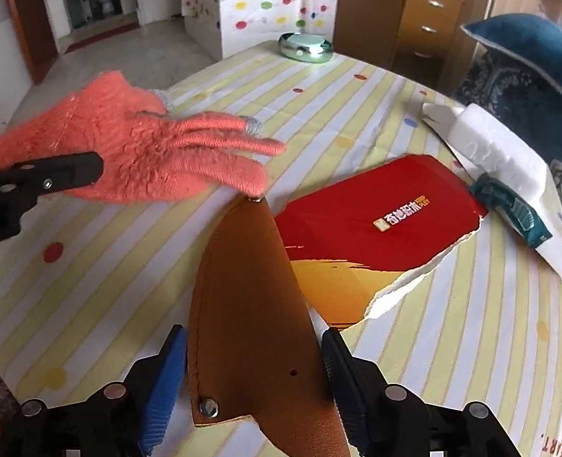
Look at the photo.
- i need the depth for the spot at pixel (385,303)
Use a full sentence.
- The camera depth at the spot at pixel (385,303) is 13.3 cm.
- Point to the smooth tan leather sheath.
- (256,319)
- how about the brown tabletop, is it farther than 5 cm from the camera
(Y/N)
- I can't find the brown tabletop in this picture.
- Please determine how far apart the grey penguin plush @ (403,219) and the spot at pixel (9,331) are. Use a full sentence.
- I can't tell, because I don't see any grey penguin plush.
